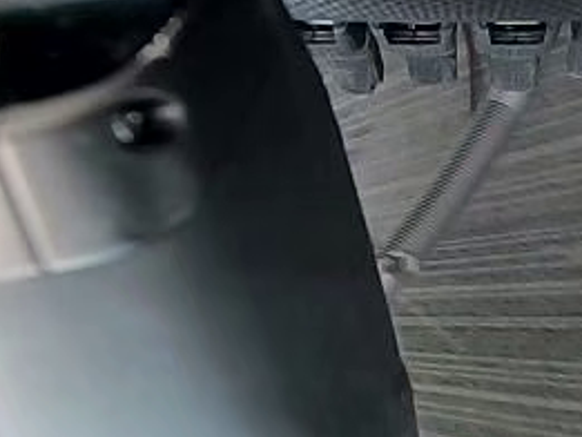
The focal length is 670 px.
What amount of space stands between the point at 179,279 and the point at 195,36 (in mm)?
18

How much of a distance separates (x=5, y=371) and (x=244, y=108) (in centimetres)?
2.6

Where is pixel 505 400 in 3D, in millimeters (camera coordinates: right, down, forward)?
(299, 263, 923)

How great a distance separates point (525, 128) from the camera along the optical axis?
31.41 inches

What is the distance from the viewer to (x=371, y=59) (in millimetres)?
116

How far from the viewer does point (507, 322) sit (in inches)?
35.16

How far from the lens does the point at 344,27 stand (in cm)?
10.2

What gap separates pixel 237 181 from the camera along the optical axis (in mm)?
55

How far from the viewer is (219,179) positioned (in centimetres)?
5.3

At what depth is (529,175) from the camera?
80.5 cm

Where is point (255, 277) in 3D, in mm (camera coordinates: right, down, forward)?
(-3, 5, 56)

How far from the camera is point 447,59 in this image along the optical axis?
4.60 inches

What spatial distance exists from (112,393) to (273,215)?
0.057ft

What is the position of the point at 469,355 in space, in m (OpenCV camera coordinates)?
(0.260, 0.208, 0.977)

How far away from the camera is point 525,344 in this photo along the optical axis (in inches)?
34.22
